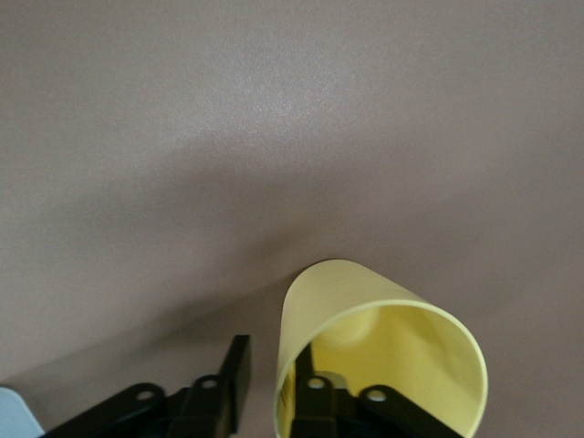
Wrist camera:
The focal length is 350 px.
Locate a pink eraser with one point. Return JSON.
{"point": null}
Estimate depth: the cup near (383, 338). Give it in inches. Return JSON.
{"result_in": 7.6}
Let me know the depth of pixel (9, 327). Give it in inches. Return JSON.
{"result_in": 7.5}
